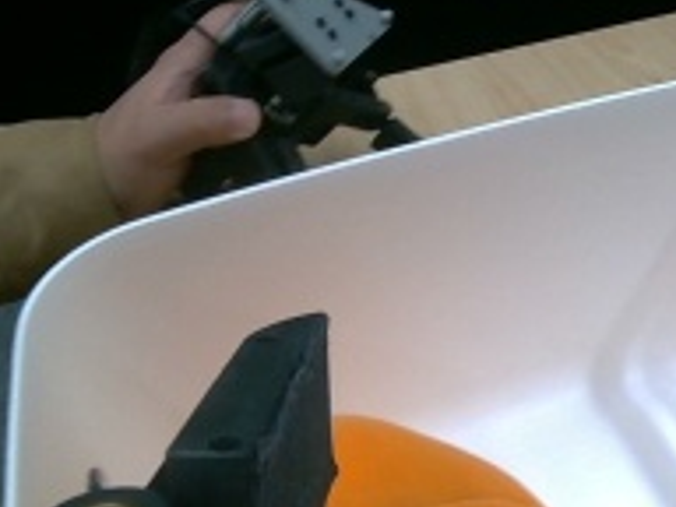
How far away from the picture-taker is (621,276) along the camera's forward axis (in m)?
0.301

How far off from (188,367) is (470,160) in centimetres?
11.8

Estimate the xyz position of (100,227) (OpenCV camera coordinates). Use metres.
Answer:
(-0.114, -0.012, 0.398)

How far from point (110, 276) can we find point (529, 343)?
0.167m

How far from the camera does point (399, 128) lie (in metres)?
0.449

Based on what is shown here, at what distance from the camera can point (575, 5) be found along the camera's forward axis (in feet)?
4.380

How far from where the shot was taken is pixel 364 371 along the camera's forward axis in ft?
0.968

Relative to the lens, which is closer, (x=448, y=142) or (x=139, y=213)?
(x=448, y=142)

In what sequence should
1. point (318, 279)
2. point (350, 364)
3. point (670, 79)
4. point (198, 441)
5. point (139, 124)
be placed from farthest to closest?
1. point (670, 79)
2. point (139, 124)
3. point (350, 364)
4. point (318, 279)
5. point (198, 441)

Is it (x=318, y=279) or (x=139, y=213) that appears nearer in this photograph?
(x=318, y=279)

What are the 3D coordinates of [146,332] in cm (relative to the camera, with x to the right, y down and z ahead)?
(-6.0, 2.6, 25.6)

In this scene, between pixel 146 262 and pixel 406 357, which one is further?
pixel 406 357

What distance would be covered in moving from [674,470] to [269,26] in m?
0.271

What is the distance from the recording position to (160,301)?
25.1 centimetres

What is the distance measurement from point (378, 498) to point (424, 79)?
1.414 ft

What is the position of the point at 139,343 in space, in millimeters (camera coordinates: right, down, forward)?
(-63, 29, 257)

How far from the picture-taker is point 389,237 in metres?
0.259

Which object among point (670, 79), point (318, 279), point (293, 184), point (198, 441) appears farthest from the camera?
point (670, 79)

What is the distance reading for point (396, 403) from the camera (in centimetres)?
31.1

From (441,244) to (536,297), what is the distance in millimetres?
57

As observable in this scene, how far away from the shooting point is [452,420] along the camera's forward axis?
12.73 inches

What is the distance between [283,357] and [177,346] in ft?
0.585

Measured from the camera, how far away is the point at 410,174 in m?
0.245
